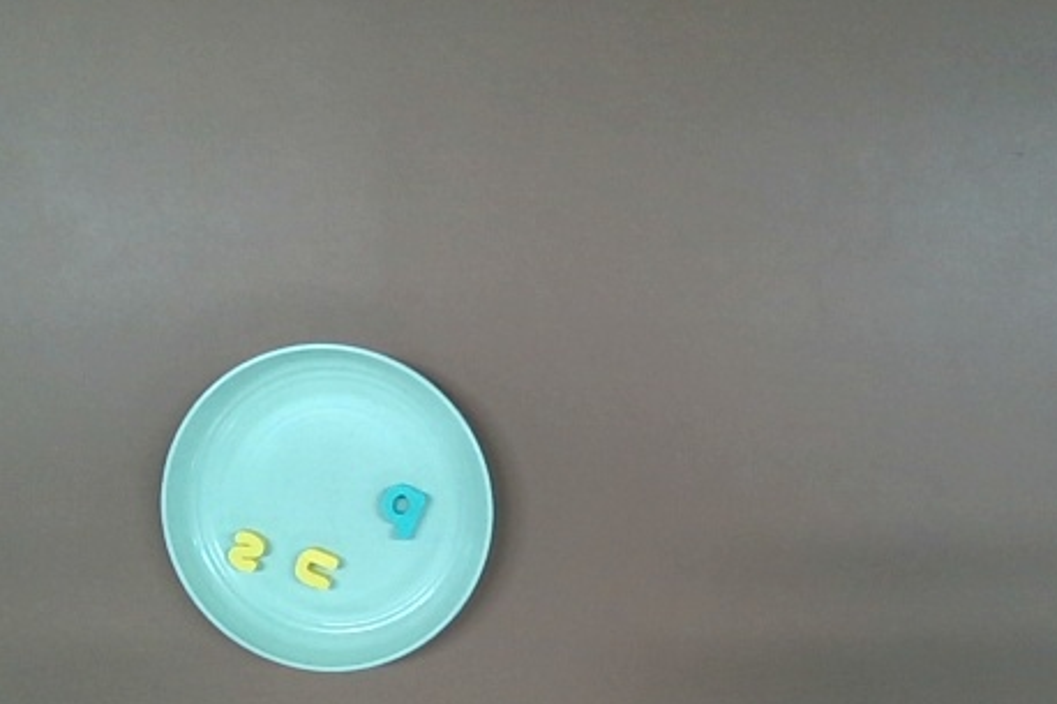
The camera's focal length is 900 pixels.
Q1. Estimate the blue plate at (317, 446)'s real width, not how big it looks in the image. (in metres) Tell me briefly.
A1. Probably around 0.199 metres.

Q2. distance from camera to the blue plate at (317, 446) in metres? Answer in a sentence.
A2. It's roughly 0.545 metres from the lens.

